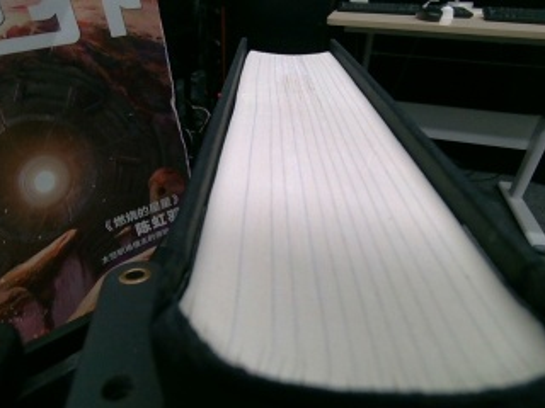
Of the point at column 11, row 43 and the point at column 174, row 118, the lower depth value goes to the point at column 11, row 43.
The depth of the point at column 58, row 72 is 14 cm.
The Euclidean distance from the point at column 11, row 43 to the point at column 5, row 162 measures 4 cm.
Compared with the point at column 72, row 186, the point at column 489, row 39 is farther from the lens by 98 cm.
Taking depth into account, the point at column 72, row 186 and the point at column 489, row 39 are 134 cm apart.
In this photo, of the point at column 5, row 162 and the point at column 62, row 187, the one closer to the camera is the point at column 5, row 162.
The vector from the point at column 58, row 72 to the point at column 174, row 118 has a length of 5 cm.
